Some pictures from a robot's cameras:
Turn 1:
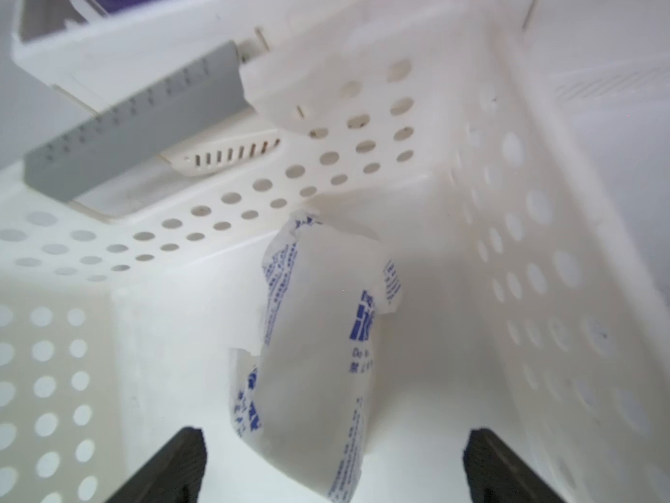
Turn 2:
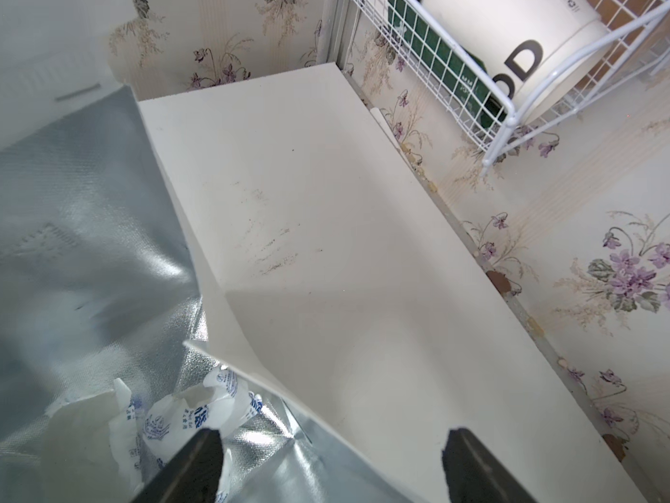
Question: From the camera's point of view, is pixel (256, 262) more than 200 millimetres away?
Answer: yes

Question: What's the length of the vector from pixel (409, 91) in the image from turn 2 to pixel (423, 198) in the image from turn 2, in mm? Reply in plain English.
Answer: The vector from pixel (409, 91) in the image from turn 2 to pixel (423, 198) in the image from turn 2 has a length of 160 millimetres.

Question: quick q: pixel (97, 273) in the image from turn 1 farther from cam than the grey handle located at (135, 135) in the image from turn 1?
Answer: yes

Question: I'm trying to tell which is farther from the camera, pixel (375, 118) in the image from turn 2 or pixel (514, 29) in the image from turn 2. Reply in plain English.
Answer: For pixel (375, 118) in the image from turn 2 versus pixel (514, 29) in the image from turn 2, the deeper object is pixel (375, 118) in the image from turn 2.

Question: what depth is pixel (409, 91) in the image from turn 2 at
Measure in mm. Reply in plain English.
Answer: The depth of pixel (409, 91) in the image from turn 2 is 508 millimetres.

